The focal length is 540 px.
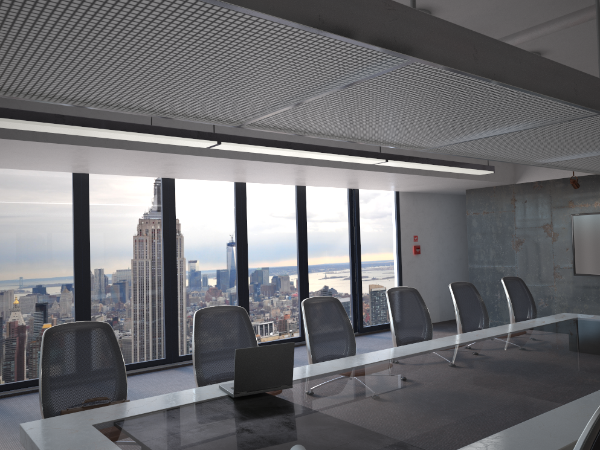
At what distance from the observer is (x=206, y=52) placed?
1.99 metres

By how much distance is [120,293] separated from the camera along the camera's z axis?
6.90 meters

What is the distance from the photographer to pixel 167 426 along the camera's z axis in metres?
2.56

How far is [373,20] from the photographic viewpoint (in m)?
1.92

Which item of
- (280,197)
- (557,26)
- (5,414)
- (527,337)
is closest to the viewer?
(557,26)

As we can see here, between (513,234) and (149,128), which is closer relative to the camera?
(149,128)

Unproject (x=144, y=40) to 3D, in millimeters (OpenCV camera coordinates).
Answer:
(-536, -638, 1855)

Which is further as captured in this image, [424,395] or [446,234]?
[446,234]

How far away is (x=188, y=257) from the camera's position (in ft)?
24.6

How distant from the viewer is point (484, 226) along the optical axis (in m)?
9.59

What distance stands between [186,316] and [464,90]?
18.8 ft

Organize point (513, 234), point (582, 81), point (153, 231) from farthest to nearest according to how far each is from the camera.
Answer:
point (513, 234) > point (153, 231) > point (582, 81)

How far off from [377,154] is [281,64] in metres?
3.56

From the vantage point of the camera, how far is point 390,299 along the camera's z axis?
4.97 m

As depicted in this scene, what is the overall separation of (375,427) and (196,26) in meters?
1.85

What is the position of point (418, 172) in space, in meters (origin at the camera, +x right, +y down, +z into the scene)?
(1.68, -0.75, 7.59)

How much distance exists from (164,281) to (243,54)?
5.65 m

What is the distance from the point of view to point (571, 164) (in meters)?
5.29

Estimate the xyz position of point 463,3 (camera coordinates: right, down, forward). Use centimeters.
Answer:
(121, -164, 398)

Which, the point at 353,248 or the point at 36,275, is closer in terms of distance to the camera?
the point at 36,275

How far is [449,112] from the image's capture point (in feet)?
9.85

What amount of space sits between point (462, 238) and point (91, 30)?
10.3 m

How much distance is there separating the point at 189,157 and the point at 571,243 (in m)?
6.17
